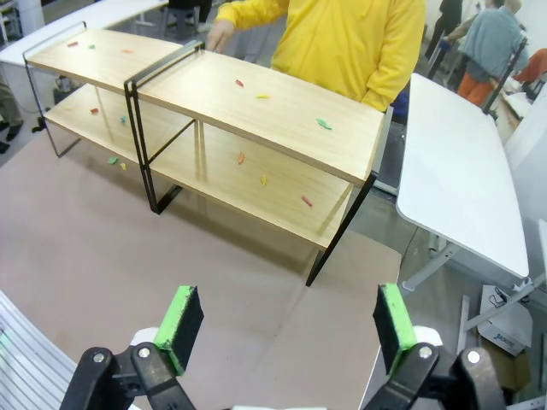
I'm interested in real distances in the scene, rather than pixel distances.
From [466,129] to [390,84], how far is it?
892 millimetres

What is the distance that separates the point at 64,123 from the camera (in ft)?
2.209

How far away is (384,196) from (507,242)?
1103mm

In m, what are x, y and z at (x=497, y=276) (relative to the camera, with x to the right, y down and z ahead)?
(1.341, 0.397, 1.537)

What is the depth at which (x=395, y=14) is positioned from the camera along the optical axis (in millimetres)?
586

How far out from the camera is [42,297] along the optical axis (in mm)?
521

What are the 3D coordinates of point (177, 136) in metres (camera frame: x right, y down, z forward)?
(-0.236, -0.177, 0.689)

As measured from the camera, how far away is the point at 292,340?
56.1 centimetres

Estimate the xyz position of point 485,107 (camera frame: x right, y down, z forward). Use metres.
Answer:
(1.205, -0.603, 1.443)

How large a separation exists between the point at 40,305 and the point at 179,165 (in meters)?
0.445

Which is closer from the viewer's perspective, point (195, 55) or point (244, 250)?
point (195, 55)

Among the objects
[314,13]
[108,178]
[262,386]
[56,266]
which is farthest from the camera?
[108,178]

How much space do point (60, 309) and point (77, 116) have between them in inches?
19.96

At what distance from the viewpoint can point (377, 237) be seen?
1.687 m

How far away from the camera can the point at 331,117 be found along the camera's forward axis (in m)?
0.483

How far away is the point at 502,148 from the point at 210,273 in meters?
1.502

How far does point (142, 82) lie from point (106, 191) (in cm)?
39.2

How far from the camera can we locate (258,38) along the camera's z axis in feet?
8.855

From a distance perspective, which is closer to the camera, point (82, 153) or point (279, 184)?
point (279, 184)

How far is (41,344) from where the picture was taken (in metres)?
0.456

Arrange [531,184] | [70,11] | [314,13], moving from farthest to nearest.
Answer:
[70,11]
[531,184]
[314,13]

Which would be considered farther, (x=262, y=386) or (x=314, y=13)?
(x=314, y=13)

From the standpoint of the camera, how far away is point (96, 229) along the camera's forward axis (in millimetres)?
658
